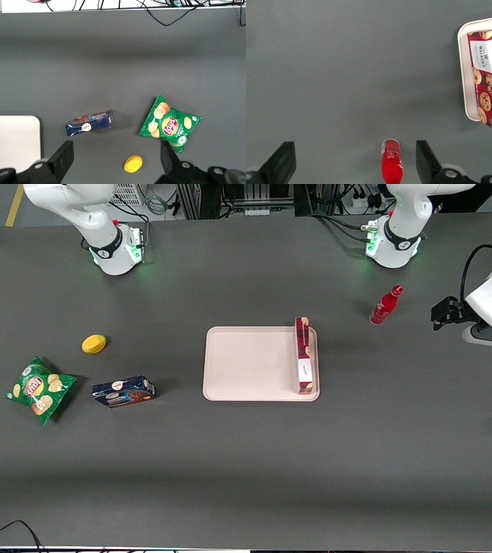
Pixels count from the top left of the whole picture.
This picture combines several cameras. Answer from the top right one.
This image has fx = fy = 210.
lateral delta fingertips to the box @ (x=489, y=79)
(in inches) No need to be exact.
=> right: 11 in
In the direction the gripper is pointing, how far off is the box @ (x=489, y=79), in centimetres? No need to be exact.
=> approx. 31 cm
